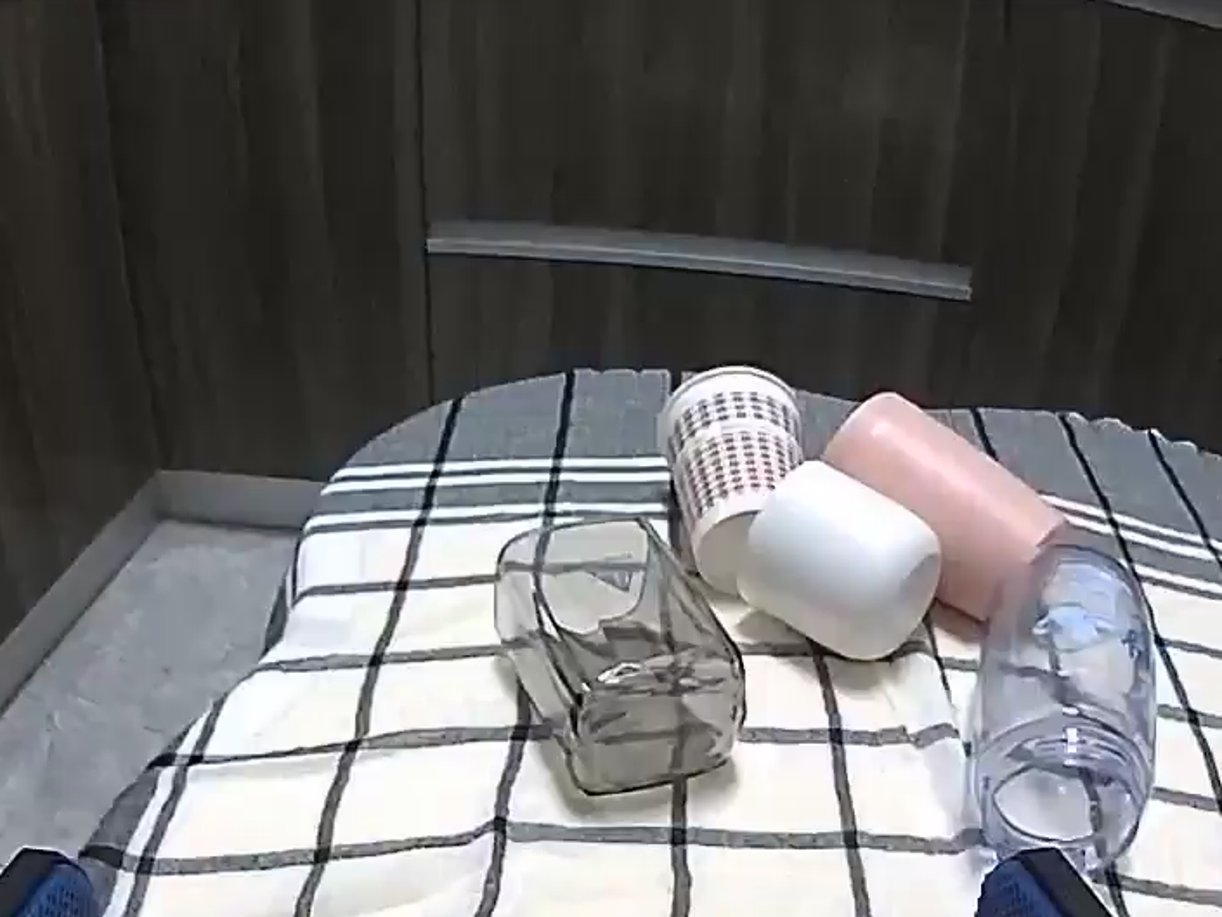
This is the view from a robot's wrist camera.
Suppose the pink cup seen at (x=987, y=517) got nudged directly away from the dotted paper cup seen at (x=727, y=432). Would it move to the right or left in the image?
right
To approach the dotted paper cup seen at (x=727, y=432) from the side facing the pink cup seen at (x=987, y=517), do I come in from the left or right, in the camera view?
right
